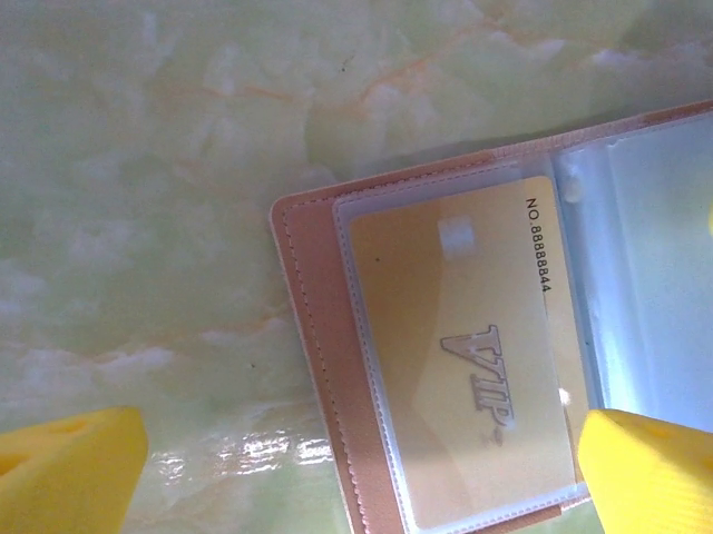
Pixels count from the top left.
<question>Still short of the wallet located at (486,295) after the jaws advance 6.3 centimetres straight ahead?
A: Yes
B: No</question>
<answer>B: No</answer>
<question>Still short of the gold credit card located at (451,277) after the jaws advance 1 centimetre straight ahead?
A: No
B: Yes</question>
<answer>B: Yes</answer>
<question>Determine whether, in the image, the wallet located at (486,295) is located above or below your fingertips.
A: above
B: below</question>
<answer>A: above</answer>
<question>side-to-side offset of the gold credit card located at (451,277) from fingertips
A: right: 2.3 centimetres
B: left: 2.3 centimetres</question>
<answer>A: right: 2.3 centimetres</answer>
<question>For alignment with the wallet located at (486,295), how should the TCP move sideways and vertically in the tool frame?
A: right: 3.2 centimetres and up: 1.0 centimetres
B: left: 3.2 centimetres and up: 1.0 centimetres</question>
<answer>A: right: 3.2 centimetres and up: 1.0 centimetres</answer>
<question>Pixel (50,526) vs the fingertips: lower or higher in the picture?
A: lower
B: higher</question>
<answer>A: lower</answer>
